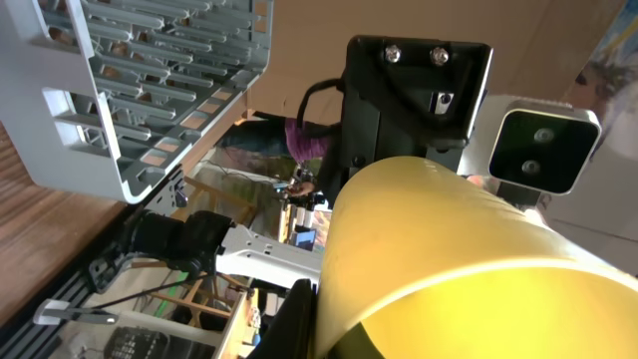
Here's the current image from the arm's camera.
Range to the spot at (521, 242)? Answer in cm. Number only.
6.3
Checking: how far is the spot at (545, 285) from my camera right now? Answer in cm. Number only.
10.1
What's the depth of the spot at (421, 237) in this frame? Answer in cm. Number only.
6.8
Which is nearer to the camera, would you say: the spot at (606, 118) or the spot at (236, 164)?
spot at (606, 118)
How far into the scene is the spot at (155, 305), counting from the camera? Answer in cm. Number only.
246.0
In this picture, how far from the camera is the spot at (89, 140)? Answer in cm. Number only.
29.8
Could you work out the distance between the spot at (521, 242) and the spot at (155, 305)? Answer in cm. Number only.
288.8
